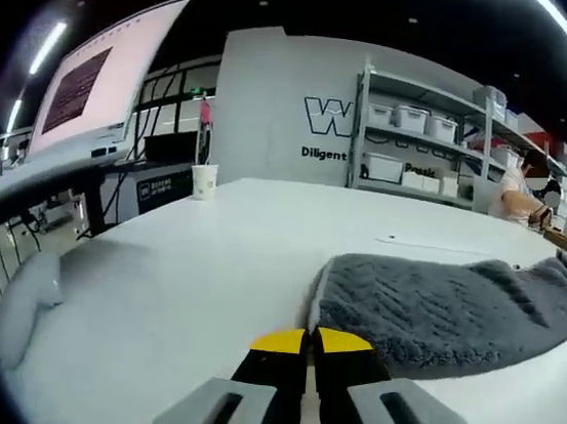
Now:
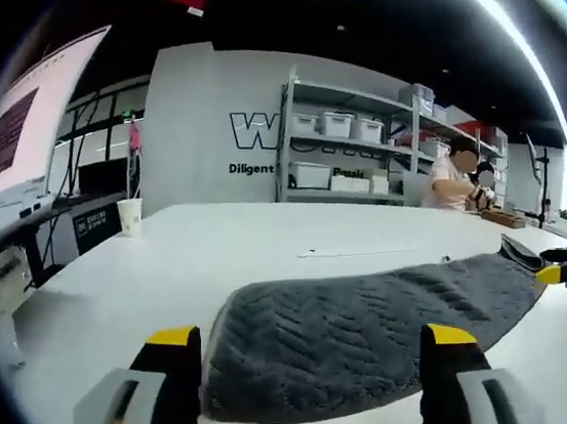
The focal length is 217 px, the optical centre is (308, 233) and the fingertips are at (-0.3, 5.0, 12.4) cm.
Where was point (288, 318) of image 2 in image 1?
[387, 285]
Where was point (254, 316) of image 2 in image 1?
[357, 277]
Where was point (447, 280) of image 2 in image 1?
[518, 282]
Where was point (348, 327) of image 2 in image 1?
[437, 303]
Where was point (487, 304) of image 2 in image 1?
[547, 313]
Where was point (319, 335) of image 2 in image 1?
[413, 304]
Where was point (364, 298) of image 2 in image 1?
[449, 283]
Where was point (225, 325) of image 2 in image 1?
[330, 278]
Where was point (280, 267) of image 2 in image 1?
[364, 246]
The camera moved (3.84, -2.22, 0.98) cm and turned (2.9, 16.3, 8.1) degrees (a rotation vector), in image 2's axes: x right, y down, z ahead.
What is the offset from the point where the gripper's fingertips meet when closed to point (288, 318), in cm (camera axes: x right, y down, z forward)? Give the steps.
Match in image 1: (387, 285)
Lens distortion: too large to triangulate
Depth ≈ 18.2 cm
Right of the camera ≈ -1.8 cm
Down from the camera ≈ 7.5 cm
From the fingertips = (right, down, depth) - fingertips = (-1.8, 7.5, 18.2) - (-0.3, 5.0, 12.4) = (-1.5, 2.5, 5.8) cm
Would closing now pinch that exact spot? no
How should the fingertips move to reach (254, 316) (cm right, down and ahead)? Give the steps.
Match in image 1: (357, 277)
Lens distortion: too large to triangulate
Depth ≈ 18.0 cm
Right of the camera ≈ -4.9 cm
Down from the camera ≈ 7.4 cm
From the fingertips = (right, down, depth) - fingertips = (-4.9, 7.4, 18.0) - (-0.3, 5.0, 12.4) = (-4.6, 2.4, 5.6) cm
Would closing now pinch that exact spot? no
